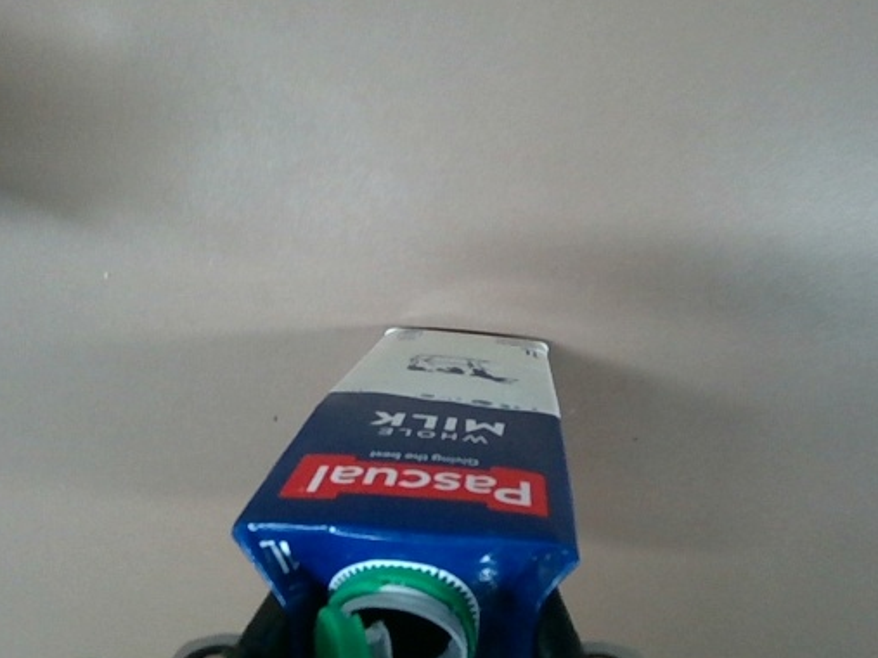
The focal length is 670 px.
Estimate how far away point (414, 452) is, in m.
0.16
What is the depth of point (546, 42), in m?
0.29
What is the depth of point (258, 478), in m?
0.34
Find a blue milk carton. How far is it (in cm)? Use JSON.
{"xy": [411, 520], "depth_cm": 12.8}
